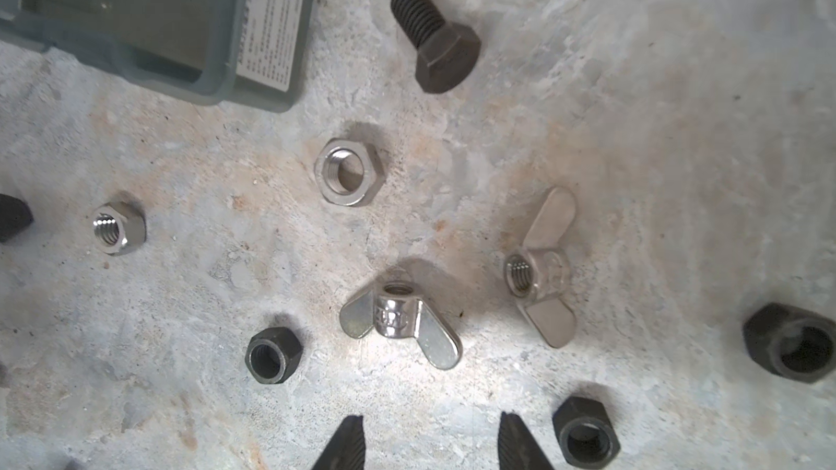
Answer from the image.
<question>To wedge a folded napkin into the gap between the black hex nut seen at <793, 342> and the black screw seen at <445, 44>, which side of the black hex nut seen at <793, 342> should it go against, from the camera's view: left or right?</question>
<answer>left</answer>
<question>If a tool sweeps the black hex nut seen at <793, 342> leftward in the camera image, does the black hex nut seen at <793, 342> get closer to the silver nut seen at <348, 187>?</question>
<answer>yes</answer>
